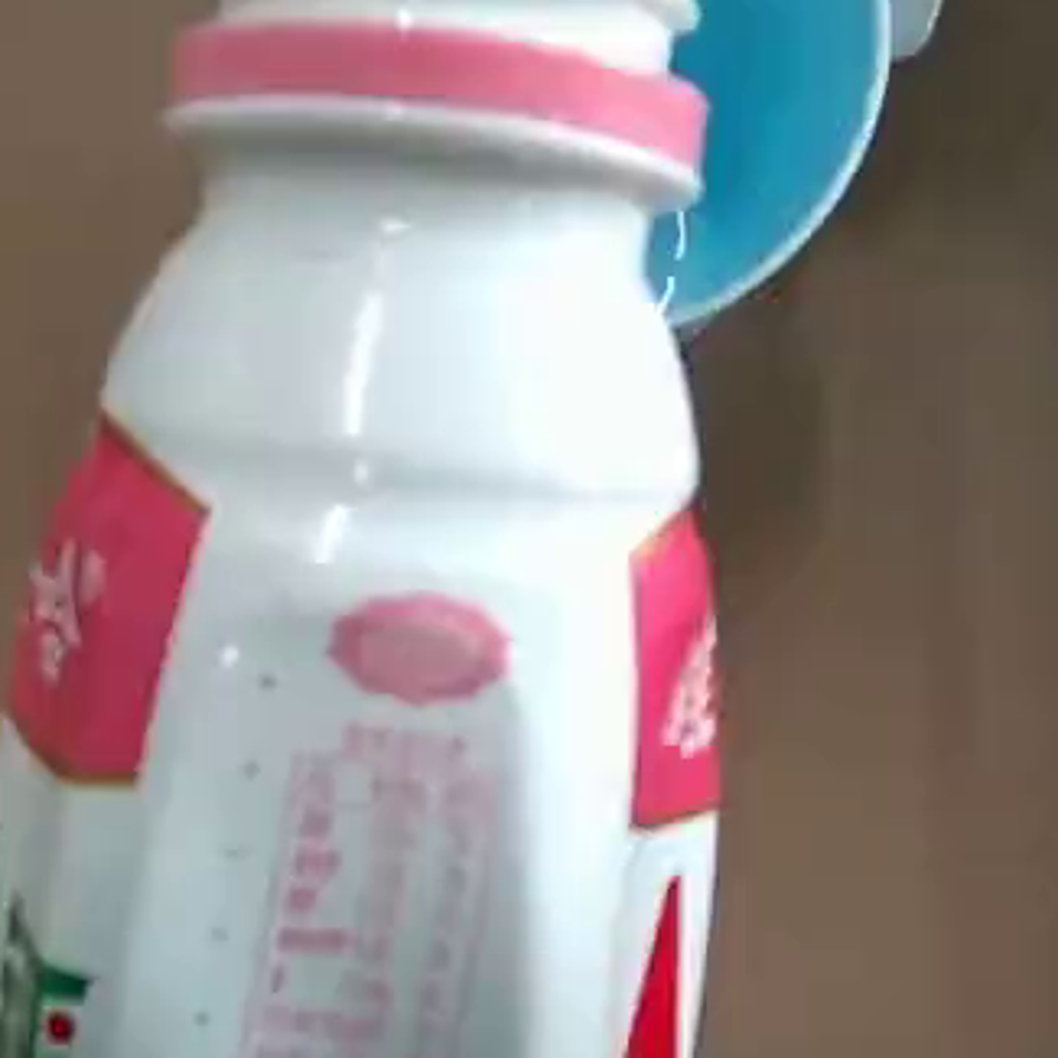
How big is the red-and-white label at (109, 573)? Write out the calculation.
Physical span ≈ 2.3 cm
Opposite edges: (57, 773), (142, 452)
Span in the image = √((142 − 57)² + (773 − 452)²) = 332 px
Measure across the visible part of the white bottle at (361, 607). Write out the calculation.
Physical span ≈ 5.1 cm
Opposite edges: (33, 581), (712, 635)
Span in the image = √((712 − 33)² + (635 − 581)²) = 681 px
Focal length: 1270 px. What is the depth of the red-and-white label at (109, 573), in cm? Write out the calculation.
Distance = focal length × physical span ÷ span in the image = 1270 × 2.3 ÷ 332 = 8.8 cm
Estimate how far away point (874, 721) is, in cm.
22.8
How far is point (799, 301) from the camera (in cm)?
23.4
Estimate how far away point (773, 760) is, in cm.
22.9
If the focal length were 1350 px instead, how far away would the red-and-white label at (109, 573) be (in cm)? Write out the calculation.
Distance = focal length × physical span ÷ span in the image = 1350 × 2.3 ÷ 332 = 9.4 cm
